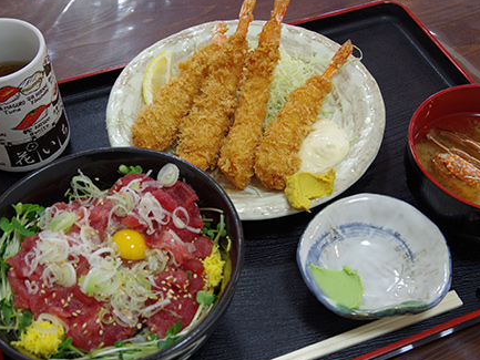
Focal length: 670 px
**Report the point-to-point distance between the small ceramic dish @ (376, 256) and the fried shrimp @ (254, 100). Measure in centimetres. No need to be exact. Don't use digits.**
sixteen centimetres

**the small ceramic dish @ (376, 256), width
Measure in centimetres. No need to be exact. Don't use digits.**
ten centimetres

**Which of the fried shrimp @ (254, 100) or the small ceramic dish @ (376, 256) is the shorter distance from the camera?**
the small ceramic dish

